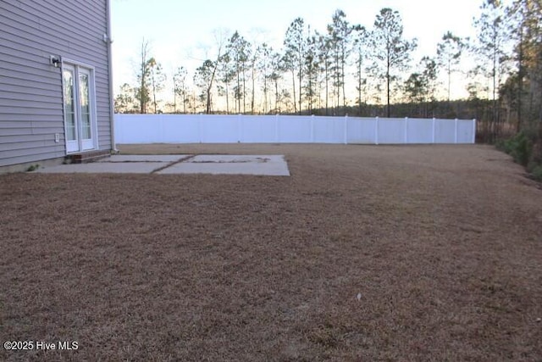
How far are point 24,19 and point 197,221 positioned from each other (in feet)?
15.7

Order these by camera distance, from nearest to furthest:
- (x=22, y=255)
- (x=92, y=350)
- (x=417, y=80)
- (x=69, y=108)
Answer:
(x=92, y=350), (x=22, y=255), (x=69, y=108), (x=417, y=80)

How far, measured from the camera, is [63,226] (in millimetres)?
4164

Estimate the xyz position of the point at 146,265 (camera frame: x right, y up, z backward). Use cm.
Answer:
(-101, -68, -341)

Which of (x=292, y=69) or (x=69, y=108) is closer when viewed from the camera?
(x=69, y=108)

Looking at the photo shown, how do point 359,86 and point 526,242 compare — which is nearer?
point 526,242

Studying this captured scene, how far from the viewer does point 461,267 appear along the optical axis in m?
3.82

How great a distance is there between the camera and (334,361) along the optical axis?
234 centimetres

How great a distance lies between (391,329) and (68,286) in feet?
7.38

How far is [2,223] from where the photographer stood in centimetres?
418

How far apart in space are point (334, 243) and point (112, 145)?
24.4ft

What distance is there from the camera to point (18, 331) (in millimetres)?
2477

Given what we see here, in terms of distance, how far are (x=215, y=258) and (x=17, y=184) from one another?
3.56m

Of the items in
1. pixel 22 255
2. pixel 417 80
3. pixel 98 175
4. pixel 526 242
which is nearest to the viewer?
pixel 22 255

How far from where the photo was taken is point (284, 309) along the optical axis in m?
2.89

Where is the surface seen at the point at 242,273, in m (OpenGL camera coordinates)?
(-0.23, -0.74, -3.38)

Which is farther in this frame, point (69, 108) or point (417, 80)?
point (417, 80)

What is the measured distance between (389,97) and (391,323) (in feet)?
107

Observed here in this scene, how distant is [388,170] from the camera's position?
8.94 meters

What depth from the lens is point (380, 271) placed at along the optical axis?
141 inches

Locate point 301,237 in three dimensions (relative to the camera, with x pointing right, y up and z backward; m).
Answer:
(0.31, -0.57, -4.21)

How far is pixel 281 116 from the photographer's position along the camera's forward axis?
23.6 m

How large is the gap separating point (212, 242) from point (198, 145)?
14932mm
